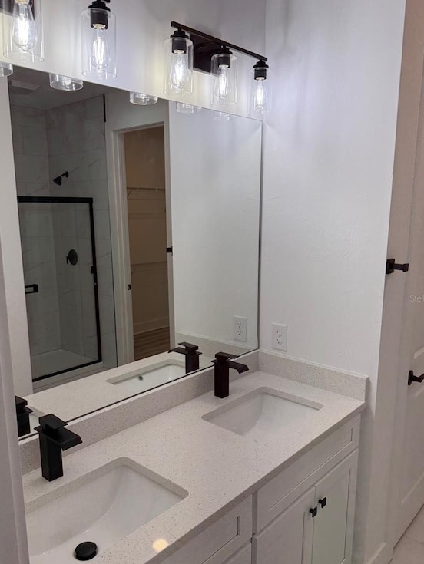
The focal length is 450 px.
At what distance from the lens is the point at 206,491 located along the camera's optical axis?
3.86ft

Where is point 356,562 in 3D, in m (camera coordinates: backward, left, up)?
(-1.89, -0.62, -1.20)

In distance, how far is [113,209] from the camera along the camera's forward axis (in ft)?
4.94

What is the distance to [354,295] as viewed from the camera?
69.0 inches

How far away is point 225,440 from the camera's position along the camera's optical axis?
144 cm

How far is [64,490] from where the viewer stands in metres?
1.18

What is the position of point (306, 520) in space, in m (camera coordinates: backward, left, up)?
(-1.54, -0.33, -0.83)

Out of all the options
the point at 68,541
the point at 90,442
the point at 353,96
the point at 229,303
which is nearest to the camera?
the point at 68,541

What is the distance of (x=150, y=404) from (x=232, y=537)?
0.54 meters

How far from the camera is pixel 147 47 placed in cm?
150

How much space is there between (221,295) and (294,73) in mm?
948

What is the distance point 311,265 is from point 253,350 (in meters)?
0.48

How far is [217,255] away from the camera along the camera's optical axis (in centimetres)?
197

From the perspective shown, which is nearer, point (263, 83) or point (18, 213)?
point (18, 213)

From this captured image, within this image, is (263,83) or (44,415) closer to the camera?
(44,415)

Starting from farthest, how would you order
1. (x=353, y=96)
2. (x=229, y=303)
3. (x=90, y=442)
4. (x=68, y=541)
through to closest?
1. (x=229, y=303)
2. (x=353, y=96)
3. (x=90, y=442)
4. (x=68, y=541)

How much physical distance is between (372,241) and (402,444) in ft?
3.32

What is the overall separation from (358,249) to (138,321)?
34.2 inches

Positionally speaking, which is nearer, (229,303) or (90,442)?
(90,442)

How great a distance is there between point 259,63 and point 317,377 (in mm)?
1301

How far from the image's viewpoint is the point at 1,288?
1.62 ft

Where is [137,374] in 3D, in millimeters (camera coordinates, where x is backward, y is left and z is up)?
(-1598, 266, -334)

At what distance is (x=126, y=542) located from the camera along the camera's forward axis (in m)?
0.99
